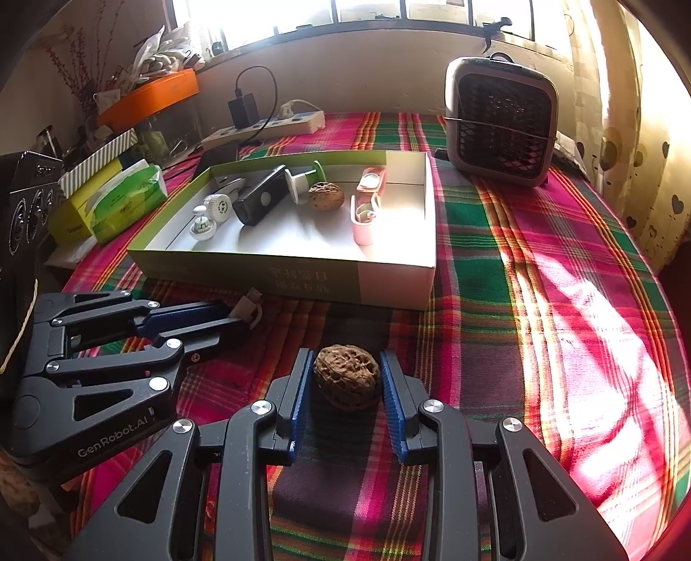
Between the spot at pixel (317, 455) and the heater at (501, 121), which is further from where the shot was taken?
The more distant is the heater at (501, 121).
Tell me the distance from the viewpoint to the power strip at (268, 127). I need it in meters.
Looks like 0.391 m.
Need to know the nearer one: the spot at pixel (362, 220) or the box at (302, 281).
That would be the box at (302, 281).
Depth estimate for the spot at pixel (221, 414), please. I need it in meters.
It's about 0.118 m away.
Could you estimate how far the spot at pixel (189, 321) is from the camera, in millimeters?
Approximately 133 mm.
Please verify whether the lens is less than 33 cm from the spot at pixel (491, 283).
yes
